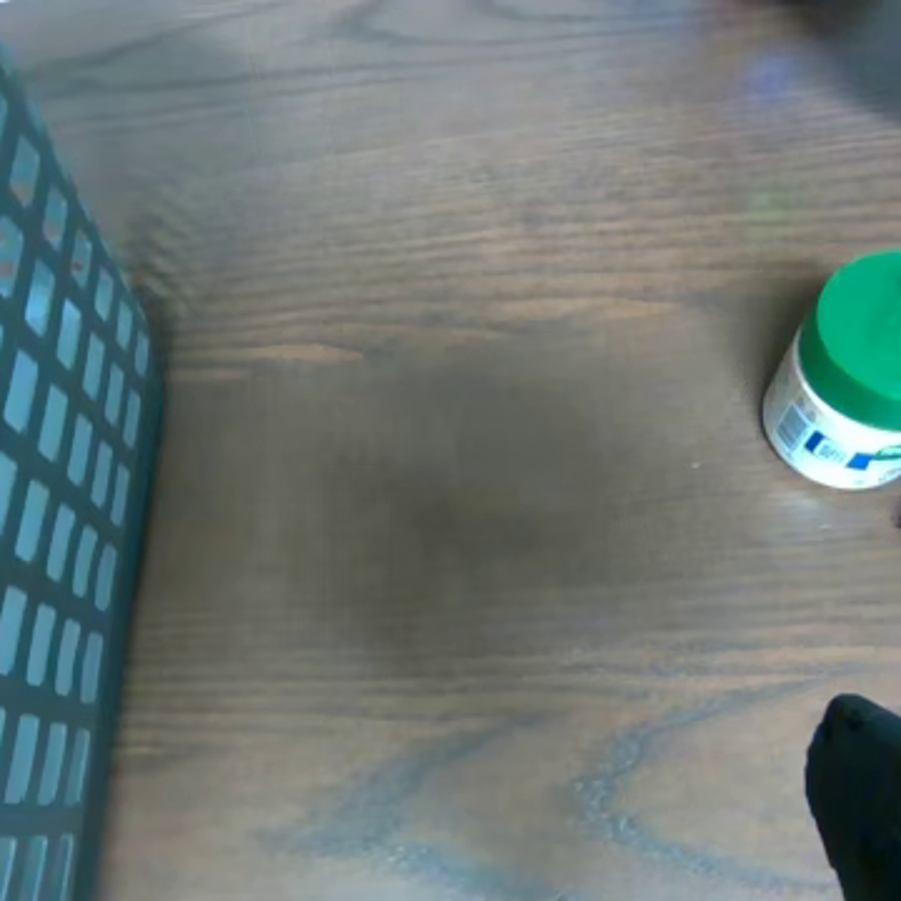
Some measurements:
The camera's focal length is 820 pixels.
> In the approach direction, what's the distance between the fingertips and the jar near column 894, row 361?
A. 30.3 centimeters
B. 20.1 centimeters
B
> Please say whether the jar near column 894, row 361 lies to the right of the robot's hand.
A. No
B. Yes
B
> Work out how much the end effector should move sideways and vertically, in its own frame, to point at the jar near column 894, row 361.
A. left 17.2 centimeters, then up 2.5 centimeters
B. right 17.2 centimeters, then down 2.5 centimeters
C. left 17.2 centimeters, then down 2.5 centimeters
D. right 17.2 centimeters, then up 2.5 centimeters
B
